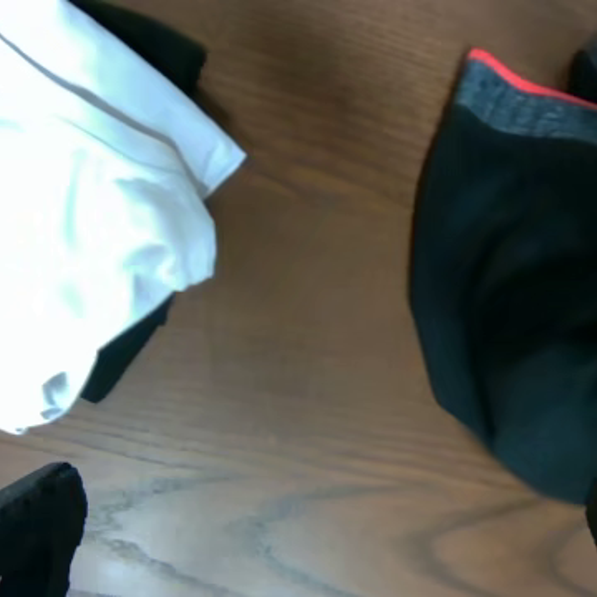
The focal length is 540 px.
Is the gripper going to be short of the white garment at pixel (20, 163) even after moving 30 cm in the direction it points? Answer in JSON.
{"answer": false}
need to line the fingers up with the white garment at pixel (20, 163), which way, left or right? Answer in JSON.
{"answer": "left"}
